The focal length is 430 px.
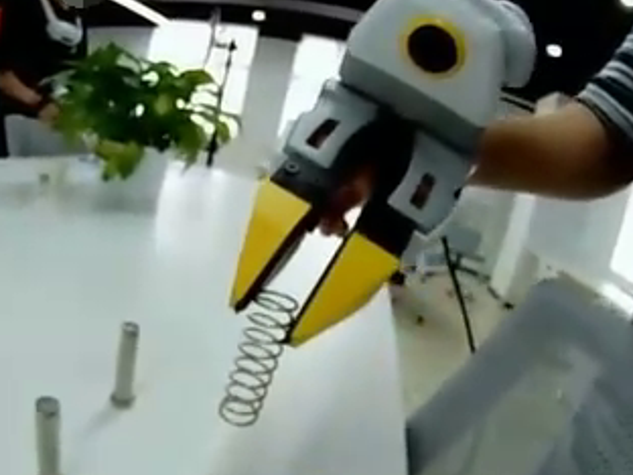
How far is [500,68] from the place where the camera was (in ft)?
0.567

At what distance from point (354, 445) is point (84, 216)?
604 mm

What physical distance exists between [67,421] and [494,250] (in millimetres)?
5048

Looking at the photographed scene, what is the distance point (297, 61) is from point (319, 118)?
17.301 feet

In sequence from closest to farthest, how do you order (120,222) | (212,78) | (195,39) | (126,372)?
1. (126,372)
2. (120,222)
3. (212,78)
4. (195,39)

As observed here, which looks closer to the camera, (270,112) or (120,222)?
(120,222)

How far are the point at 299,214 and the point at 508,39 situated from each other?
0.136 metres

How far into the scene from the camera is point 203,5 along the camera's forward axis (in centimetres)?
484.4

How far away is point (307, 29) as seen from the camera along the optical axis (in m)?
4.999

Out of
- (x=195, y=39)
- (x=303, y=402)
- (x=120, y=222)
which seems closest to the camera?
(x=303, y=402)

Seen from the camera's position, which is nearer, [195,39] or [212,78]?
[212,78]

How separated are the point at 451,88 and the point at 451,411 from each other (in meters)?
0.248

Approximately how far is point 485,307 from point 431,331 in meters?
1.344

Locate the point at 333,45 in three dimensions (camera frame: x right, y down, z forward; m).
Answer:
(0.301, -2.378, 4.991)

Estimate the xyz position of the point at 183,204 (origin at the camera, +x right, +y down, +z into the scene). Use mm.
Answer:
(-305, -82, 966)

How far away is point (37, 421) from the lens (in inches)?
5.65

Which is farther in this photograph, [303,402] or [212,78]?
[212,78]

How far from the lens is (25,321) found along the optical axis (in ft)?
0.979

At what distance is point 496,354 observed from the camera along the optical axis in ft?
1.018

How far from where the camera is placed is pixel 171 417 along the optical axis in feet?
0.825

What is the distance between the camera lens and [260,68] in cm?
504.0

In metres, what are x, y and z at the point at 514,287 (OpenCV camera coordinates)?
(2.186, 0.462, 4.347)

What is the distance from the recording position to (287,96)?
5072 millimetres
